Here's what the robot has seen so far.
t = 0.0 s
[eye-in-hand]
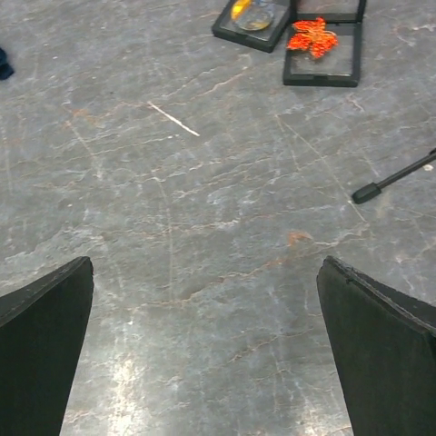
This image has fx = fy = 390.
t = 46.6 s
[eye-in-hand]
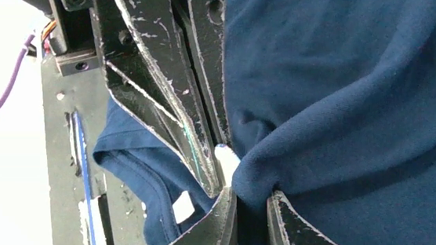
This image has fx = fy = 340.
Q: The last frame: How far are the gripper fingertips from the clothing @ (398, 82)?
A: I estimate 9.0 cm.
